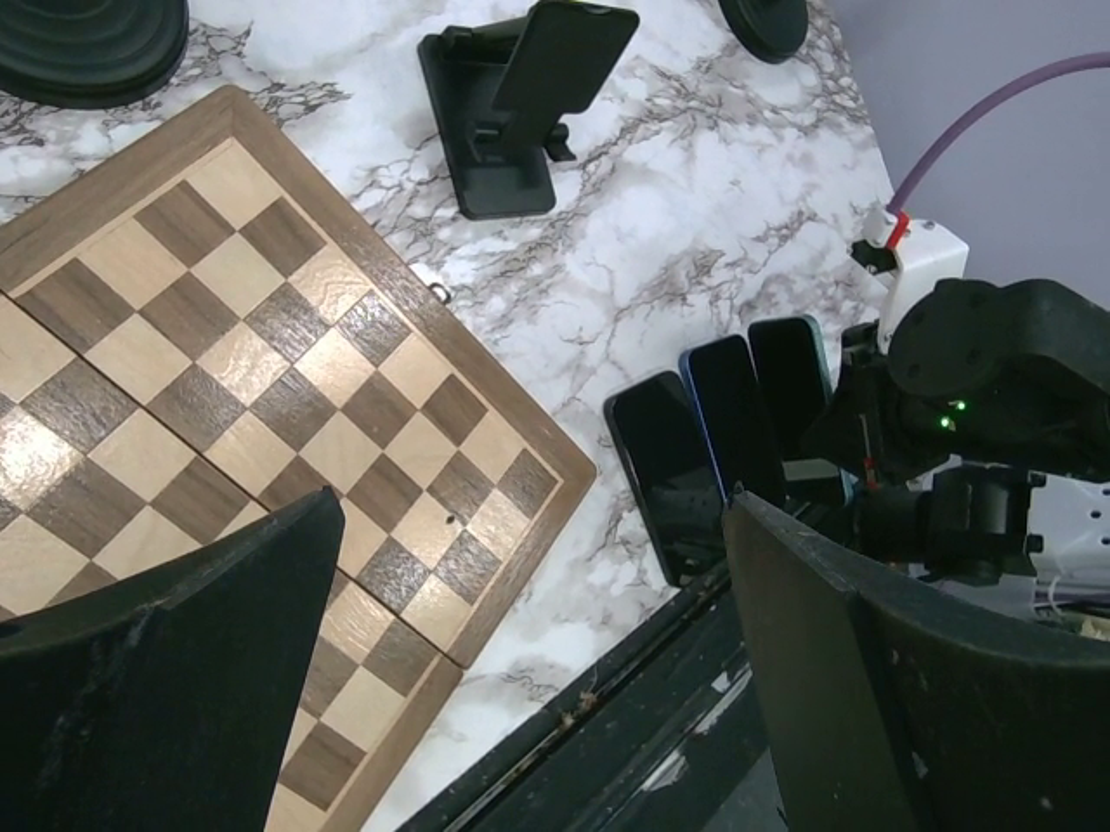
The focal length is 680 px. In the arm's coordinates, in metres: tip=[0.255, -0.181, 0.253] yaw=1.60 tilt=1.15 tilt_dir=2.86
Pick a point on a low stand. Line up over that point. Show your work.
Low stand: at (503, 82)
Going straight down, the gripper lands at: (299, 531)
Gap right in the picture ≈ 0.074 m
Gap up in the picture ≈ 0.232 m
Picture right, in the arm's axes = (cos(yaw), sin(yaw)) = (cos(1.60), sin(1.60)) = (-0.029, 1.000)
Picture up, in the arm's axes = (-sin(yaw), cos(yaw)) = (-1.000, -0.029)
Move = gap right × picture right + gap up × picture up = 0.074 × (-0.029, 1.000) + 0.232 × (-1.000, -0.029) = (-0.234, 0.067) m
Target = tip + move = (0.255, -0.181) + (-0.234, 0.067) = (0.021, -0.114) m
Length of the move = √((-0.234)² + 0.067²) = 0.243 m
Lined up before the move (within 0.02 m)? 0.243 ≥ 0.02, so no
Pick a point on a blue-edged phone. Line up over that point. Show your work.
Blue-edged phone: at (718, 371)
Going straight down, the gripper lands at: (299, 531)
Gap right in the picture ≈ 0.303 m
Gap up in the picture ≈ 0.123 m
Picture right, in the arm's axes = (cos(yaw), sin(yaw)) = (cos(1.60), sin(1.60)) = (-0.029, 1.000)
Picture up, in the arm's axes = (-sin(yaw), cos(yaw)) = (-1.000, -0.029)
Move = gap right × picture right + gap up × picture up = 0.303 × (-0.029, 1.000) + 0.123 × (-1.000, -0.029) = (-0.132, 0.299) m
Target = tip + move = (0.255, -0.181) + (-0.132, 0.299) = (0.123, 0.118) m
Length of the move = √((-0.132)² + 0.299²) = 0.327 m
Lined up before the move (within 0.02 m)? 0.327 ≥ 0.02, so no
